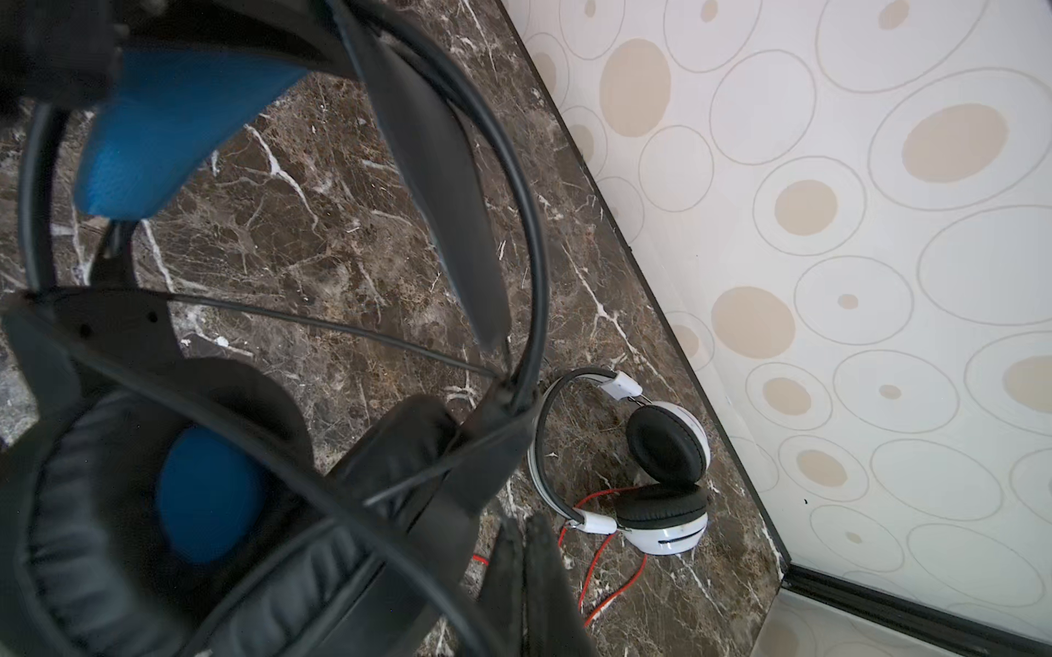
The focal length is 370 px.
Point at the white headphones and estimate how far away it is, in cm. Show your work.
Pixel: (663, 512)
Edges: (599, 533), (647, 398)
Span in pixels = √((647 - 599)² + (533 - 398)²) = 143 px
Real span ≈ 15.6 cm
Distance from the camera = focal length · real span / span in pixels = 370 · 15.6 / 143 = 40.4 cm
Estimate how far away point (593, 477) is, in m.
0.453
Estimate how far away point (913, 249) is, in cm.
35.7
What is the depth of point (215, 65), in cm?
10.2
